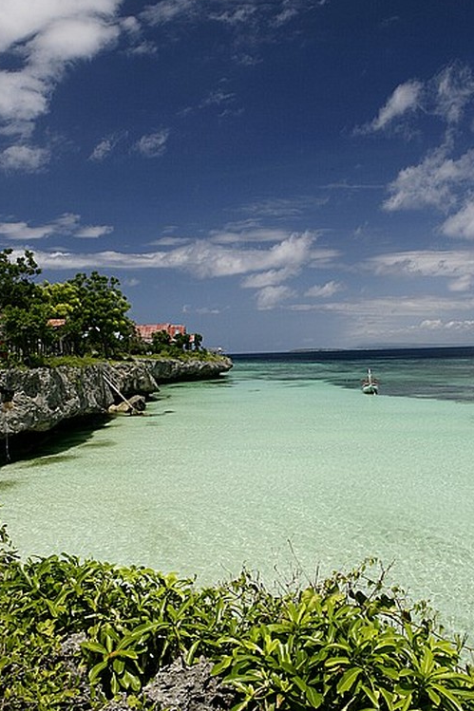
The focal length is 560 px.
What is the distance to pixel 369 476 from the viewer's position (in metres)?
13.5

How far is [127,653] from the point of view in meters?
2.93

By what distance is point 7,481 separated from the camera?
13.3 meters

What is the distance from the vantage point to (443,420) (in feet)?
77.9

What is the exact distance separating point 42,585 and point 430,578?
5.50 metres

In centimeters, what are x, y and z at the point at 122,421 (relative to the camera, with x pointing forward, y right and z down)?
(2379, -477, 277)

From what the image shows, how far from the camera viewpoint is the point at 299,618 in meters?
2.90

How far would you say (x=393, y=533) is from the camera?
9.25 metres

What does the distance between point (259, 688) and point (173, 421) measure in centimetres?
2160

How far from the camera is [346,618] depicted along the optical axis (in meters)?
2.91

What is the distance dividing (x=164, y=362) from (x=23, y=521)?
36914 mm

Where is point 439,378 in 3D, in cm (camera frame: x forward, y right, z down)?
(5323, 1967, 225)

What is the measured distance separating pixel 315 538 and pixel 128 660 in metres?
6.47

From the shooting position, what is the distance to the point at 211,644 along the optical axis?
2932 millimetres

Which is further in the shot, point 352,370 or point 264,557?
point 352,370

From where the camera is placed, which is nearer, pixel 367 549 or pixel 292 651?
pixel 292 651

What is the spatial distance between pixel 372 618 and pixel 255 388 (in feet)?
130

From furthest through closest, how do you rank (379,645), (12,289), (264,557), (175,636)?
1. (12,289)
2. (264,557)
3. (175,636)
4. (379,645)

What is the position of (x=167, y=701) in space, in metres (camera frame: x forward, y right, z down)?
(2.70, -0.32, 1.60)

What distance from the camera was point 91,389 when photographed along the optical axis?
21016mm

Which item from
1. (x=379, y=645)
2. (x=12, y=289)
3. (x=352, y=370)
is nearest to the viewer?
(x=379, y=645)

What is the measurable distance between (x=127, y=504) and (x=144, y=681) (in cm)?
858
